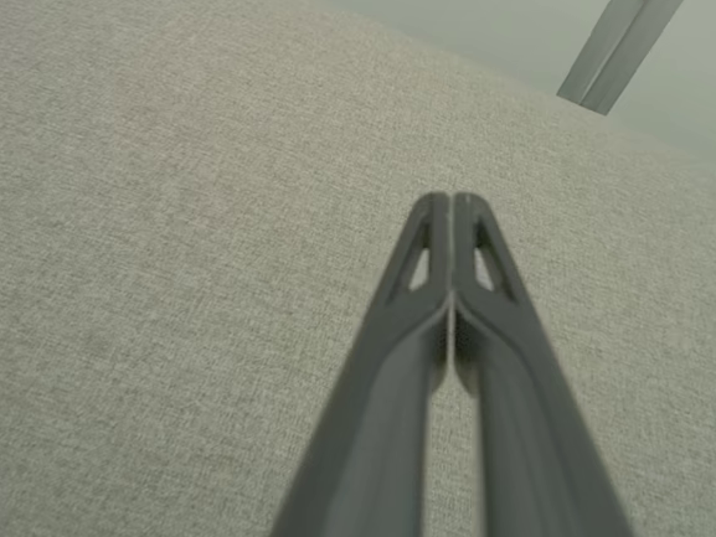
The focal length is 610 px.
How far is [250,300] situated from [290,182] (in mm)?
68

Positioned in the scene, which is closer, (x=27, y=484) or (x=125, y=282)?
(x=27, y=484)

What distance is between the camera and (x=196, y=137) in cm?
28.2

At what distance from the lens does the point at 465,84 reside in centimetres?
39.9

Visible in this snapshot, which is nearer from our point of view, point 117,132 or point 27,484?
point 27,484

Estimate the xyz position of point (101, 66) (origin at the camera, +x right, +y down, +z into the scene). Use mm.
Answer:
(-126, -100, 303)

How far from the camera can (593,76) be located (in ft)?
2.373

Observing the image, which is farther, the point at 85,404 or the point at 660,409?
the point at 660,409

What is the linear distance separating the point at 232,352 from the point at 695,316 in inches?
8.77

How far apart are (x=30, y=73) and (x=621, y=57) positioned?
0.657 metres

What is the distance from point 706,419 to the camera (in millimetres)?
251

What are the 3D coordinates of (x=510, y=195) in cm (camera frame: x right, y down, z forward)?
(8.3, -3.9, 31.8)

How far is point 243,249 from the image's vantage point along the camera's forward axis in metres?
0.245

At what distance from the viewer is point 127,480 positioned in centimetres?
18.7

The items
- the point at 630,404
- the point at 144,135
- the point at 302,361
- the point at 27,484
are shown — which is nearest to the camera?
the point at 27,484

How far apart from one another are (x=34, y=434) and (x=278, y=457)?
69 mm

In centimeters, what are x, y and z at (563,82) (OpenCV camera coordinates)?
(26.7, -23.9, 73.7)

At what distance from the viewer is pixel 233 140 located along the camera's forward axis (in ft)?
0.942

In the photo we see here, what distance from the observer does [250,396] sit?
20.9 centimetres

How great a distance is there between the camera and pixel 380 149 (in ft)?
1.022

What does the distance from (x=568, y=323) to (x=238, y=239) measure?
0.145 meters

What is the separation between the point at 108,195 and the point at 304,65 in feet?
0.507

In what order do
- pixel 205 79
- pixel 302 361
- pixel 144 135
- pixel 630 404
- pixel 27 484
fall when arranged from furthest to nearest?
pixel 205 79 > pixel 144 135 > pixel 630 404 > pixel 302 361 > pixel 27 484
